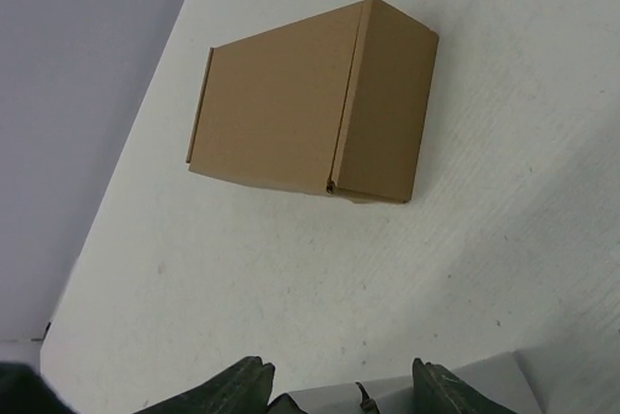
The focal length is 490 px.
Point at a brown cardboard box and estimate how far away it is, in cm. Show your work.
Pixel: (313, 106)
Opposite edges: (297, 191), (327, 13)
Apparent size = √((327 - 297)² + (191 - 13)²) = 181 px
True size ≈ 9.2 cm
Depth = focal length · true size / apparent size = 490 · 9.2 / 181 = 24.9 cm
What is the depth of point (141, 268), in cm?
53.4
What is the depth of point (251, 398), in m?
0.10
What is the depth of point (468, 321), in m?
0.21
